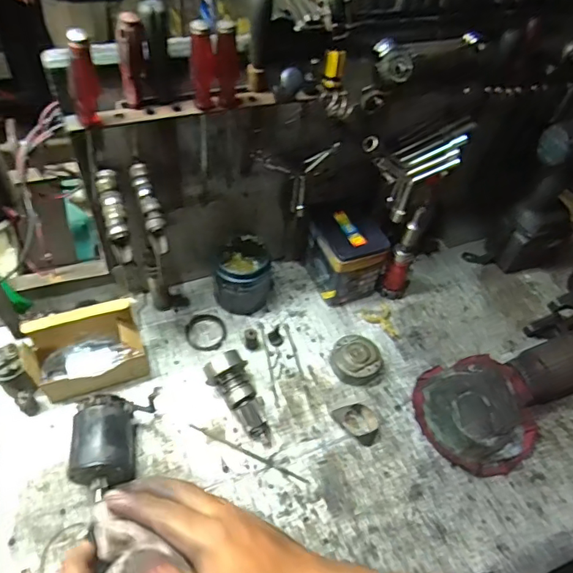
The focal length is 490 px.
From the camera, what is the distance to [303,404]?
714 mm

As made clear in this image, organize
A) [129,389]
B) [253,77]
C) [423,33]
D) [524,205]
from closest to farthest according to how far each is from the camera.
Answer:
[253,77]
[423,33]
[129,389]
[524,205]

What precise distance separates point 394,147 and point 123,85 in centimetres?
40.1

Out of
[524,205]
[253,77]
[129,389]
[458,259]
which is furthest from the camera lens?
[458,259]

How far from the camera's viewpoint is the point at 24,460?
0.63 m

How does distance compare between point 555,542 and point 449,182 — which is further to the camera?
point 449,182

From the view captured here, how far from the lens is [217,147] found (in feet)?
2.09

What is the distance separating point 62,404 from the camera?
0.69 metres

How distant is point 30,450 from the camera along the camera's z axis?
0.64 metres

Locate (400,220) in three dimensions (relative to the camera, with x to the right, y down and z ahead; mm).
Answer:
(177, -103, 753)

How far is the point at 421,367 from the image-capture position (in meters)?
0.77

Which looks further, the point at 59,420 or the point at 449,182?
the point at 449,182

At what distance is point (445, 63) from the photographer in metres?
0.66

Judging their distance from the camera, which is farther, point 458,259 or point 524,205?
point 458,259

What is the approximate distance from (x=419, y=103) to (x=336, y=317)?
35.3cm

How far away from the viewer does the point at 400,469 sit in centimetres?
66.9

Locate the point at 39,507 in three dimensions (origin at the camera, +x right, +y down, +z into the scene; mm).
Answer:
(-303, 270, 597)

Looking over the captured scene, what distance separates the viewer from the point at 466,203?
89.3 centimetres

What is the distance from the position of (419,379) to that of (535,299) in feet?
0.96

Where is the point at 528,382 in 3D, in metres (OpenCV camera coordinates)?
(0.354, 0.141, 0.713)

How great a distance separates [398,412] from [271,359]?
0.21 meters

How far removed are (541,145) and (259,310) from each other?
0.50 m

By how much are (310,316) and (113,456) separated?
1.224ft
